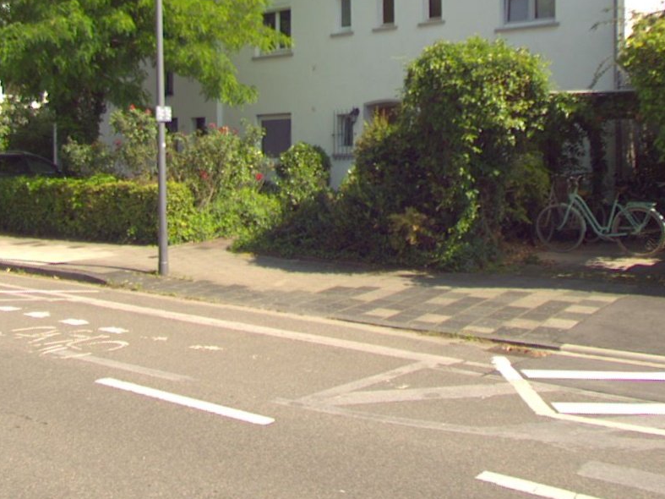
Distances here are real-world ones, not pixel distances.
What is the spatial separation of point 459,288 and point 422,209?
2.02 meters

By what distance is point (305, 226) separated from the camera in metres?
13.2

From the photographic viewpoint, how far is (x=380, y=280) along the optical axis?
462 inches

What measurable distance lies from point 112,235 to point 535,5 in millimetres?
9513

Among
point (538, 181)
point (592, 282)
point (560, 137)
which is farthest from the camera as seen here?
point (538, 181)

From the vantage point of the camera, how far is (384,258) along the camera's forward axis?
482 inches

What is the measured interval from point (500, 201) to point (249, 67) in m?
11.1

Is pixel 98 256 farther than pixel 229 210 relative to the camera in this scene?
No

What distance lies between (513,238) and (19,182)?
1070cm

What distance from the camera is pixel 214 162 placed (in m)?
16.2

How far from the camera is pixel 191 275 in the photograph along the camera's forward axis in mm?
12183

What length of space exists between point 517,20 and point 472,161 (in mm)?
7219

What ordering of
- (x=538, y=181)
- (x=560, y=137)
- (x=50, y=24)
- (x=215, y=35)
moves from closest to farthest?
(x=560, y=137) < (x=538, y=181) < (x=50, y=24) < (x=215, y=35)

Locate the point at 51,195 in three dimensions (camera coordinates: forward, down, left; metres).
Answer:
(16.65, -1.04, 5.68)

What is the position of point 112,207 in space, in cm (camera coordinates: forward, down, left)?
(1552, -74, 411)

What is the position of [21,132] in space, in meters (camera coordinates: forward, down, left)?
(28.17, -3.89, 10.73)

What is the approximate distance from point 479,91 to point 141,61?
9.73m

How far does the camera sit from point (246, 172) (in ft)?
55.7

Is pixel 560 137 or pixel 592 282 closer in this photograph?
pixel 592 282

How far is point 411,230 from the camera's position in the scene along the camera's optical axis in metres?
11.8

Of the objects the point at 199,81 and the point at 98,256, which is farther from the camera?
the point at 199,81

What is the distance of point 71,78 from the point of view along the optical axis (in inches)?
649

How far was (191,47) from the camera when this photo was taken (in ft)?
54.8
